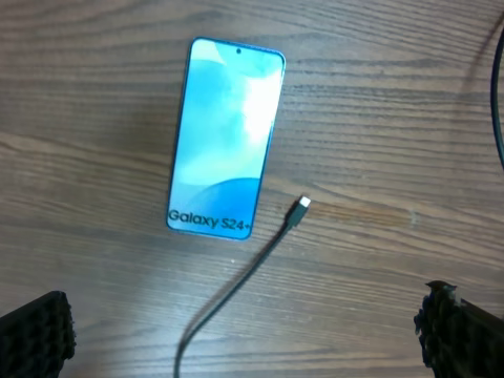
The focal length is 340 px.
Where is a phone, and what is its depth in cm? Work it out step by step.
Position in the image: (233, 69)
Edge pixels: (207, 234), (239, 44)
Size in the image = √((239 − 207)² + (234 − 44)²) = 193 px
Real size ≈ 15.6 cm
Depth = focal length × real size / size in the image = 340 × 15.6 / 193 = 27.5 cm
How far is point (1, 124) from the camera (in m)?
0.271
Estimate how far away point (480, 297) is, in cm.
33.7
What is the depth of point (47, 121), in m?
0.272
